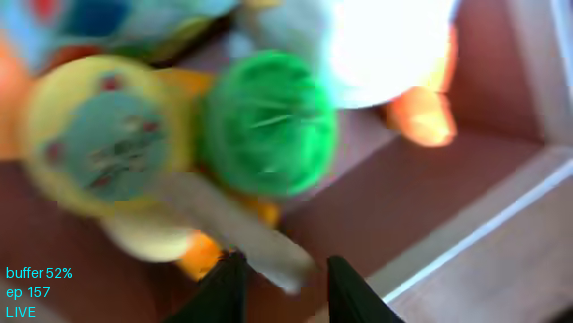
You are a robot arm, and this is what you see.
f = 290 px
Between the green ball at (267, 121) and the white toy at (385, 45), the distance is 0.05 meters.
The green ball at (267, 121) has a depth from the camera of 0.10 meters.
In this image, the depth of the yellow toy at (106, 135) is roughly 0.10 meters.
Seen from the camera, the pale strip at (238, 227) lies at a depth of 0.10 meters.
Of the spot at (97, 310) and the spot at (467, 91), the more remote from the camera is the spot at (467, 91).
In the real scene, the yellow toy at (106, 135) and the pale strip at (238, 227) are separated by 0.06 meters, point to point.
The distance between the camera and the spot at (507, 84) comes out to 0.12 meters.
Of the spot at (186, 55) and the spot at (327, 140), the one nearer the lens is the spot at (327, 140).
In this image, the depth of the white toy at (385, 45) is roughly 0.11 meters.
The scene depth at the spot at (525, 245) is 0.25 meters.
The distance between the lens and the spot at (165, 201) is 0.11 meters.
